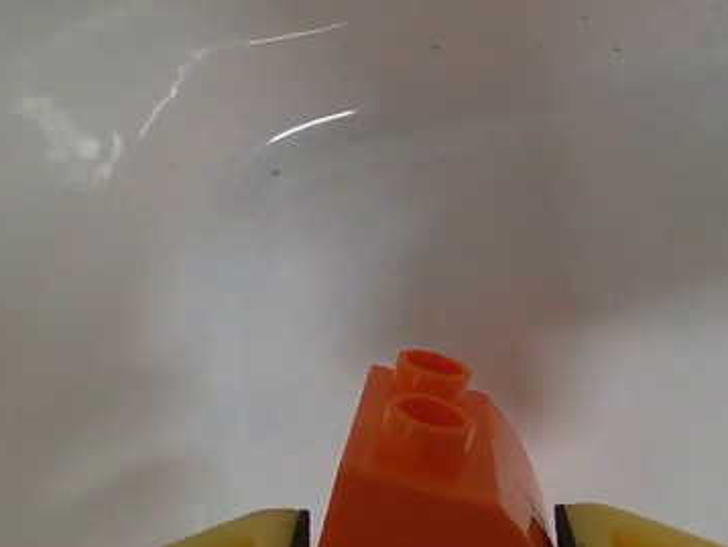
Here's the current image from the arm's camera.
- Is the held orange brick at (x=423, y=468) farther from the camera than pixel (x=503, y=269)?
- No.
- What's the distance to pixel (x=285, y=129) from the camera position?
- 4.9 inches.
- What's the z-distance of pixel (x=570, y=423) from the camera?
- 4.7 inches.
